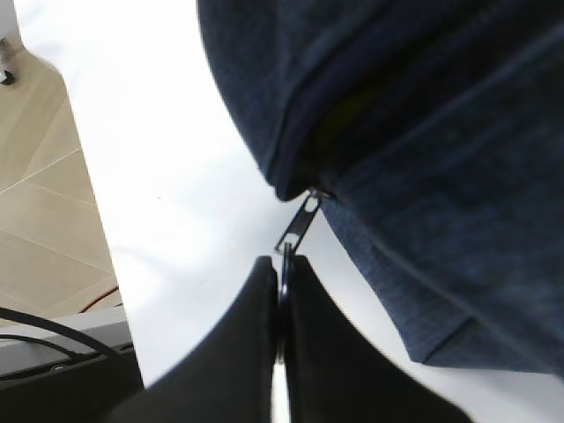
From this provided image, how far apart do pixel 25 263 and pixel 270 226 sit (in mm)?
1203

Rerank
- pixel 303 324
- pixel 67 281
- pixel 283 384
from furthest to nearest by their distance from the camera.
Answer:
pixel 67 281
pixel 283 384
pixel 303 324

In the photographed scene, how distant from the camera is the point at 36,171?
130.0 centimetres

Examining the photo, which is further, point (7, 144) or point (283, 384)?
point (7, 144)

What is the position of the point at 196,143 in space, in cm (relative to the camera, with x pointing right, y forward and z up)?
(-5.2, 25.3, 3.1)

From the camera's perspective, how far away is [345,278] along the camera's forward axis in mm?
198

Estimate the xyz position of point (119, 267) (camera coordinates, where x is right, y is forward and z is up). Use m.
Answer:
(-0.090, 0.237, -0.039)

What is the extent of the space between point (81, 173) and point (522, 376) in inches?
50.21

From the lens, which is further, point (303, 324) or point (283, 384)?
point (283, 384)

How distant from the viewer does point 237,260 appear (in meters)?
0.218

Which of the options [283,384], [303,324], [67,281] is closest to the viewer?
[303,324]

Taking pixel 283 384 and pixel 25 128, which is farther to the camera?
pixel 25 128

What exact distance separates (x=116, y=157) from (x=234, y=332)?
215 millimetres

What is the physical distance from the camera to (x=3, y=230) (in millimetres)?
1255

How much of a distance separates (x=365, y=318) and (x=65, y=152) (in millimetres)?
1309

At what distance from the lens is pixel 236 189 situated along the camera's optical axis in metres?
0.233

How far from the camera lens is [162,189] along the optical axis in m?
0.248

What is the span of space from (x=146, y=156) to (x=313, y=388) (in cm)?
22.2

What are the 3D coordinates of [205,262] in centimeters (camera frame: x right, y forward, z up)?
(-4.0, 22.3, -3.4)

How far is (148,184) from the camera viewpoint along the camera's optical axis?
0.252m

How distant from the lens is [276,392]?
192 millimetres

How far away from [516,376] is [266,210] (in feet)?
0.421

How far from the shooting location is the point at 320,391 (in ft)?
0.203
